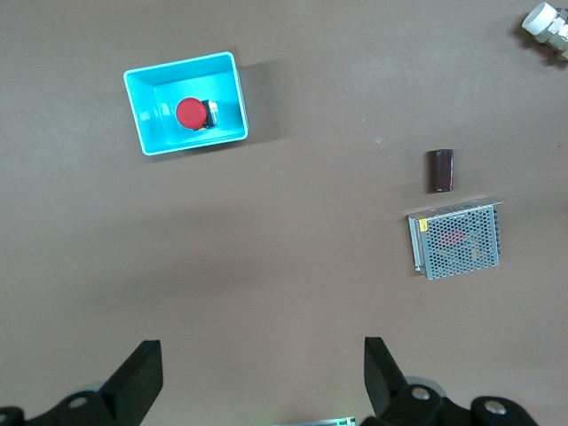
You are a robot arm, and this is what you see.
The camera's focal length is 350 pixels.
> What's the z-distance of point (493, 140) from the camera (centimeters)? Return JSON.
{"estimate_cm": 50.9}
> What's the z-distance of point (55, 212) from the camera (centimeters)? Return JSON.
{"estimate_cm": 54.9}
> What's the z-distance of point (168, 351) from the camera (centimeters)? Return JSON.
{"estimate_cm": 60.7}
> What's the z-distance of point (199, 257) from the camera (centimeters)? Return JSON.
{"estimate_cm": 56.3}
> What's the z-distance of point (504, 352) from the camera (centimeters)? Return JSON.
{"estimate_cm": 59.4}
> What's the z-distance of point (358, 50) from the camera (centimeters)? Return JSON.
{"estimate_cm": 48.3}
